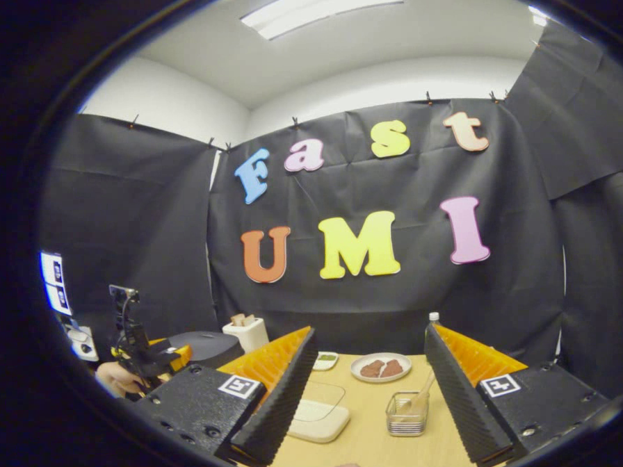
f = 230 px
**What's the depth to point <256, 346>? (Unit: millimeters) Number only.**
814

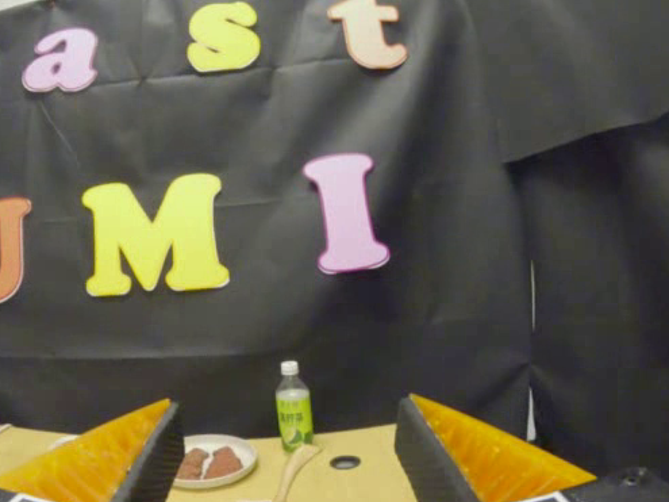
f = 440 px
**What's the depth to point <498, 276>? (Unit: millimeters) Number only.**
1062

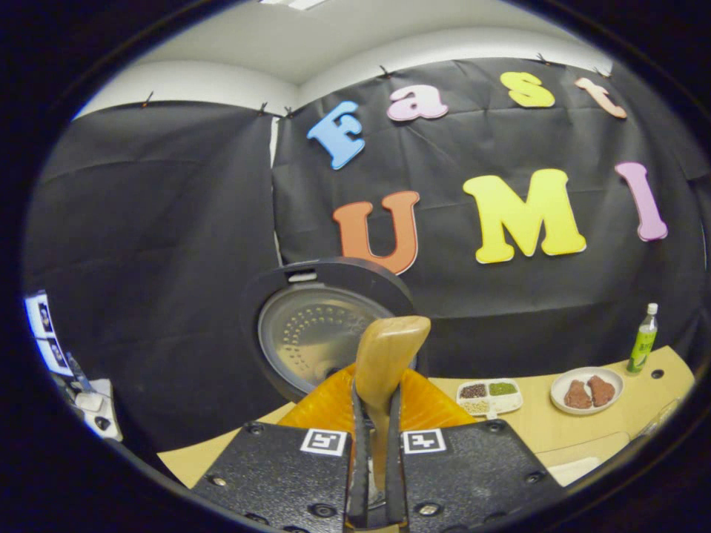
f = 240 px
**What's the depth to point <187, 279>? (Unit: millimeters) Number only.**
671

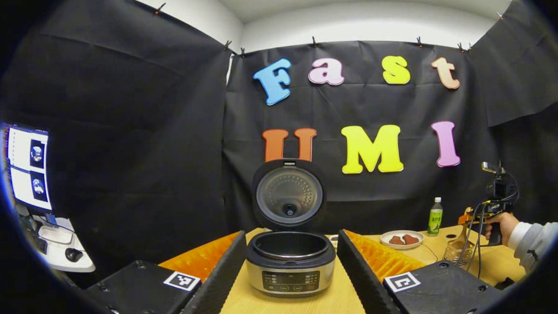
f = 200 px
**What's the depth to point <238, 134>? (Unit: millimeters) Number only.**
1210

